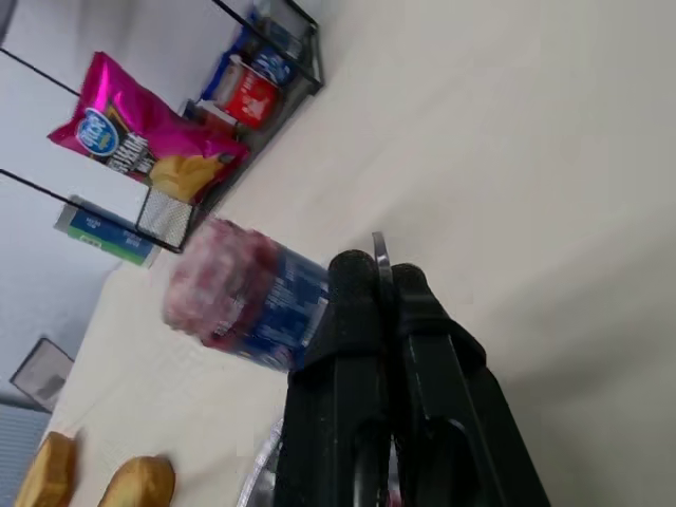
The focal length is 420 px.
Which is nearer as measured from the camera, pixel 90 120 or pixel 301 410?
pixel 301 410

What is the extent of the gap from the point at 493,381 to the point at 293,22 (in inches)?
20.07

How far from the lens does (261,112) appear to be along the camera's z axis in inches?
18.74

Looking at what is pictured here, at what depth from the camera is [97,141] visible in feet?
1.515

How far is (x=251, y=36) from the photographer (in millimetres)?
447

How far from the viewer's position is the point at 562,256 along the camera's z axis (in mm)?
147

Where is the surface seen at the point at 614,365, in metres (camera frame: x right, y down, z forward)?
(0.081, 0.033, 0.119)

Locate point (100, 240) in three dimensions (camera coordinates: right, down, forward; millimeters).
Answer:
(-354, -19, 631)

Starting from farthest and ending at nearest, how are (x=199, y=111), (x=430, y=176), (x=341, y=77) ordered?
(x=199, y=111), (x=341, y=77), (x=430, y=176)

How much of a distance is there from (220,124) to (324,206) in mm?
321

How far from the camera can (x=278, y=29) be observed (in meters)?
0.457

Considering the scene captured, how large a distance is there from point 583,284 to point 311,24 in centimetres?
48.4

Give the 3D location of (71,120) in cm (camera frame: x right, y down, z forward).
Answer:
(-29.7, -15.0, 46.8)

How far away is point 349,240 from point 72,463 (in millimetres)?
494

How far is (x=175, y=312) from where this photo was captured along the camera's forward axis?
19.0 cm

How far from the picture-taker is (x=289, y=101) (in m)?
0.476

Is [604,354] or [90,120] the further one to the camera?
[90,120]

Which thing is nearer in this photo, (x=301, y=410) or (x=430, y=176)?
(x=301, y=410)

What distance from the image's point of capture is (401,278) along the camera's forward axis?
8.9cm

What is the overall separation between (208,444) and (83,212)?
18.83 inches

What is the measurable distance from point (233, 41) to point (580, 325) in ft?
1.494

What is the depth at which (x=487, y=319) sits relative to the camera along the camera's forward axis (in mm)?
157

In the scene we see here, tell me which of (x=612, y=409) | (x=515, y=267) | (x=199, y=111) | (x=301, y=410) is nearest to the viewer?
(x=301, y=410)
